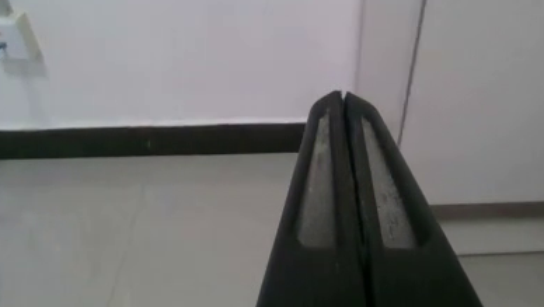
Operator: Tell me the distance from the viewpoint to the spot at pixel (233, 79).
Robot: 741 mm
Operator: Check: the spot at pixel (297, 23) nearer than 1000 mm to camera?
Robot: yep
Operator: Is the spot at pixel (56, 205) more than 480 mm from where the picture was taken?
Robot: yep
Operator: If you measured straight from the spot at pixel (79, 93) to the spot at pixel (236, 136) with a ruler, what would you get?
Robot: 263 mm
Operator: I need the actual distance from the spot at pixel (56, 205) to the spot at pixel (233, 79), not the on-screen one.
Robot: 353 mm
Operator: Depth reading at the spot at pixel (236, 136)?
Robot: 805 mm
Operator: If I'm looking through this camera, how far away is the spot at pixel (79, 93)?
Robot: 759 mm
Operator: Give me the depth of the spot at pixel (468, 115).
Robot: 487 mm
